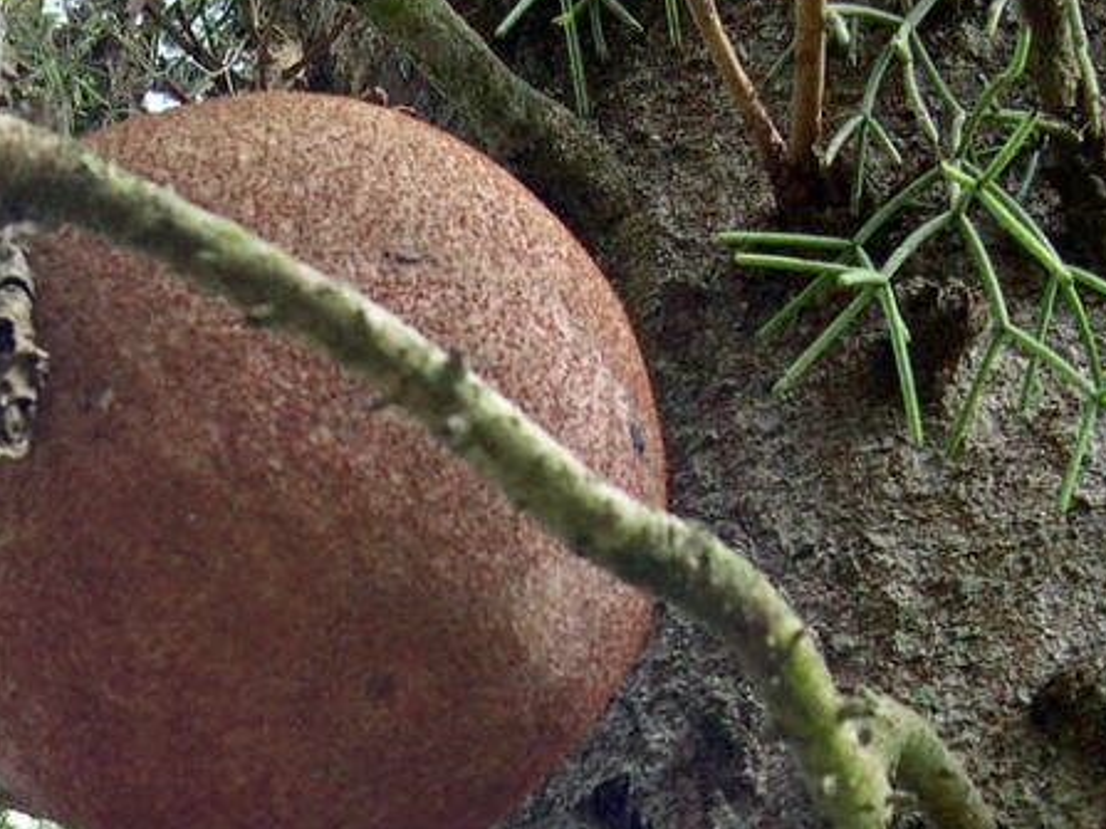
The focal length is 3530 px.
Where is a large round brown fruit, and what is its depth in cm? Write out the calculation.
Location: (263, 518)
Edges: (40, 807), (515, 184)
Span in pixels = sqrt((515 - 40)**2 + (807 - 184)**2) = 783 px
True span ~ 20.1 cm
Distance from the camera = focal length * true span / span in pixels = 3530 * 20.1 / 783 = 90.6 cm
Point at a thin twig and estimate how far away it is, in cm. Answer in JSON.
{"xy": [518, 468], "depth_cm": 75.5}
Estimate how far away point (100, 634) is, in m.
0.89
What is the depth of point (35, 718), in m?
0.93
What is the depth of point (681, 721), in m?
1.01
